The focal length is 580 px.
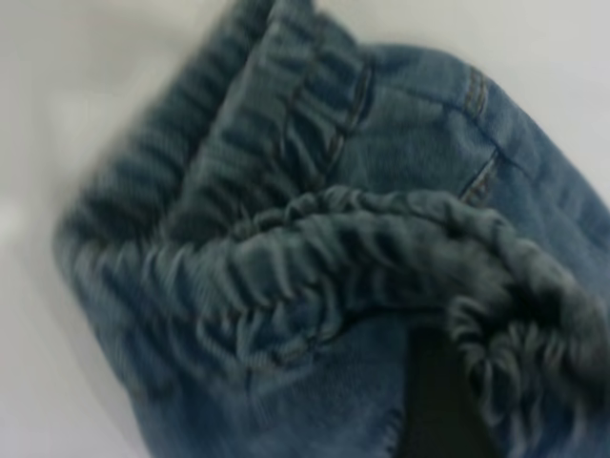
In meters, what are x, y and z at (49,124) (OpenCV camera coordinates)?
(-0.065, -0.027, 0.145)

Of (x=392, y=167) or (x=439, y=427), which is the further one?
(x=392, y=167)

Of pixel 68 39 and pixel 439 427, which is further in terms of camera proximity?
pixel 68 39

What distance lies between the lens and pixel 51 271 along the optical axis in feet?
0.49

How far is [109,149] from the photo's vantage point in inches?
6.07

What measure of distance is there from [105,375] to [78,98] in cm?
7.3

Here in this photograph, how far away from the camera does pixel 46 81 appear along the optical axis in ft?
0.47

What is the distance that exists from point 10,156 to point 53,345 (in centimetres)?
4.8

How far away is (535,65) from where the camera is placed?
0.22 meters

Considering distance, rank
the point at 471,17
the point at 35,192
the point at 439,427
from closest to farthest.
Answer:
the point at 439,427 → the point at 35,192 → the point at 471,17

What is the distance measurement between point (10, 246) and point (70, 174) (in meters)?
0.02

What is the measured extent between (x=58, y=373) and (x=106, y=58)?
0.08 meters

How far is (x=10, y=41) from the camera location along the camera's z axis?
0.14 metres

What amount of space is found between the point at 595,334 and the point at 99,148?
4.91 inches

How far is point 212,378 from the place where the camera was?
168 mm

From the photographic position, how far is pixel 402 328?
0.17m

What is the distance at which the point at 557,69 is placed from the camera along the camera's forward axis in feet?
0.73

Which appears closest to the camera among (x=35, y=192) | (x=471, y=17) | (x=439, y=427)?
(x=439, y=427)

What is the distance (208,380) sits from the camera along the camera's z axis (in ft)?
0.55

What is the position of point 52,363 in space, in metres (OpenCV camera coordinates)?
(-0.066, 0.032, 0.150)

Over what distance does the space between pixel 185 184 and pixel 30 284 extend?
0.159ft

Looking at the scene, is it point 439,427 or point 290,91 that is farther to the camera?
point 290,91

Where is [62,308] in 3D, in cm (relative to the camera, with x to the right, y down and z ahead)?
(-6.4, 1.9, 15.2)
